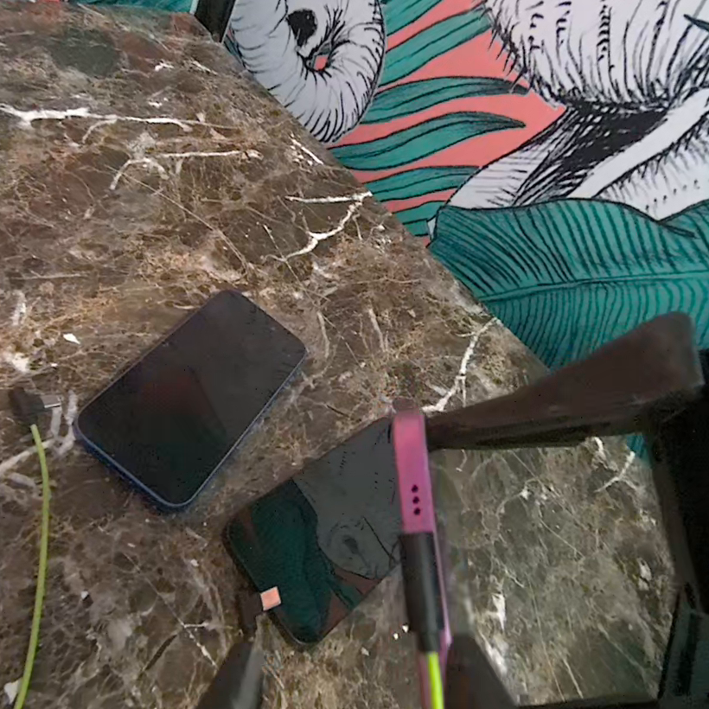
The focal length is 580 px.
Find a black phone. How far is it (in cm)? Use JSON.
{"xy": [176, 411], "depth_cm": 31.7}
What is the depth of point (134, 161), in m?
0.450
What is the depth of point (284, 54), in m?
0.708
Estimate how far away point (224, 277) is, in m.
0.419
